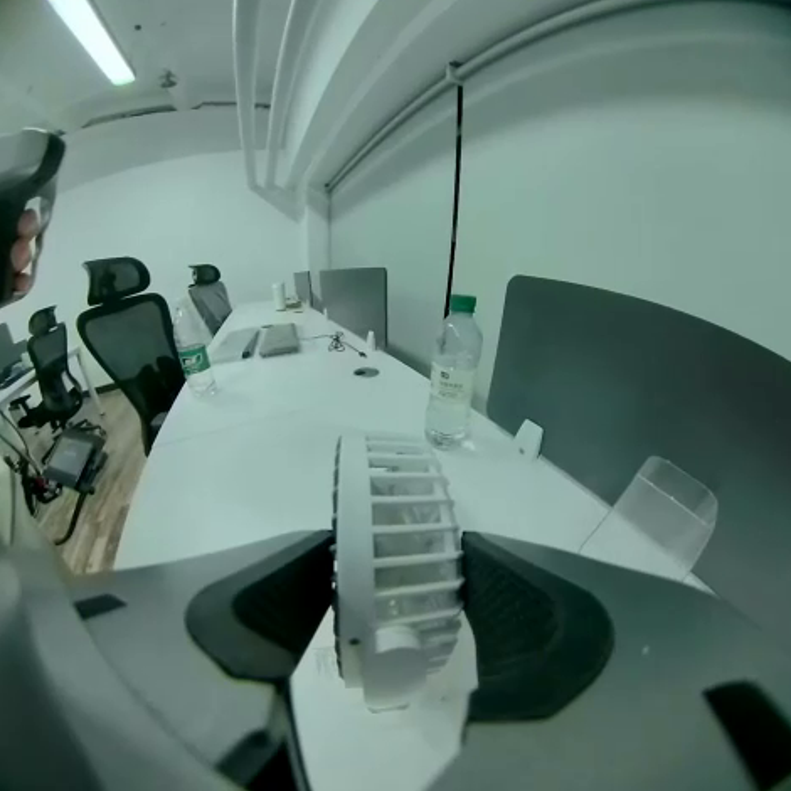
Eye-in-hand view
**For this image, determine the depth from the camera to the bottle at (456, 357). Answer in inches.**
12in

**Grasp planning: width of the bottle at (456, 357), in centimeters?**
6cm

